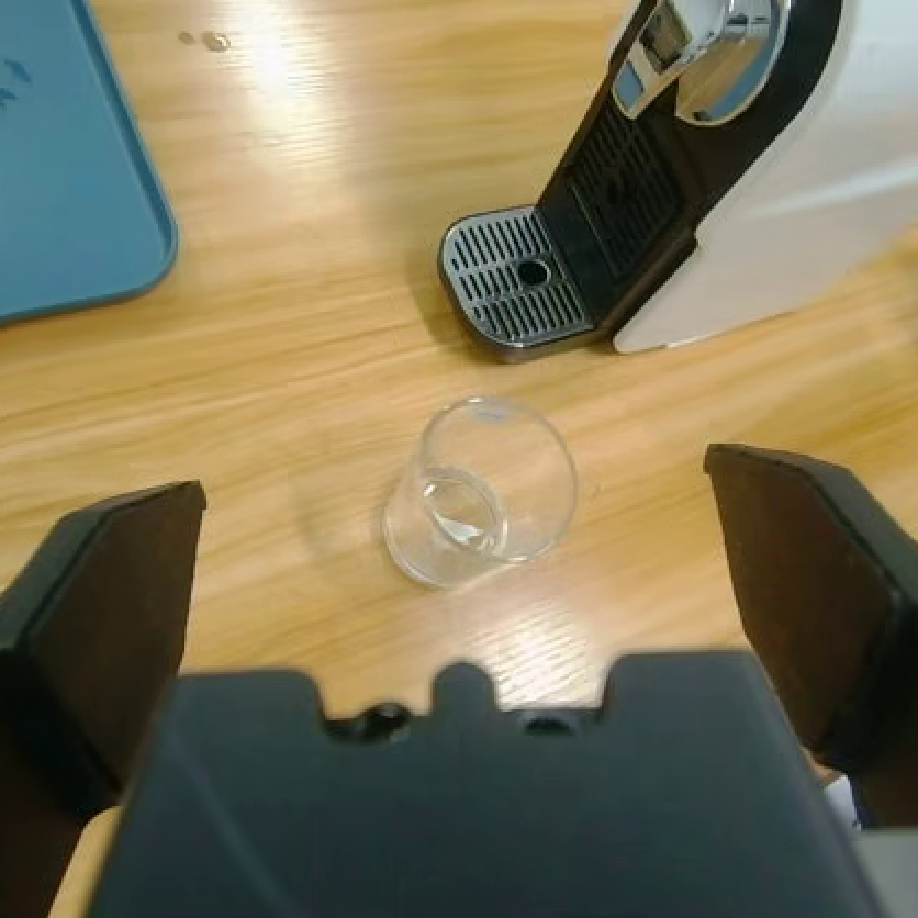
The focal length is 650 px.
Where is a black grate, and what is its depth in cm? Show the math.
Location: (627, 192)
Edge pixels: (593, 127), (652, 244)
Apparent span = √((652 − 593)² + (244 − 127)²) = 131 px
Actual span ≈ 6.7 cm
Distance = focal length × actual span / apparent span = 650 × 6.7 / 131 = 33.2 cm
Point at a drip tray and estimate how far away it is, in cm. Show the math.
Location: (504, 275)
Edge pixels: (474, 215), (541, 346)
Apparent span = √((541 − 474)² + (346 − 215)²) = 147 px
Actual span ≈ 8.4 cm
Distance = focal length × actual span / apparent span = 650 × 8.4 / 147 = 37.1 cm
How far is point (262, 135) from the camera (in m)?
0.371
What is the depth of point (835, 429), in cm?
43.7
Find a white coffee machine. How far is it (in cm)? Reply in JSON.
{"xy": [787, 110], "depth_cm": 23.5}
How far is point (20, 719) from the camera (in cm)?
7.5
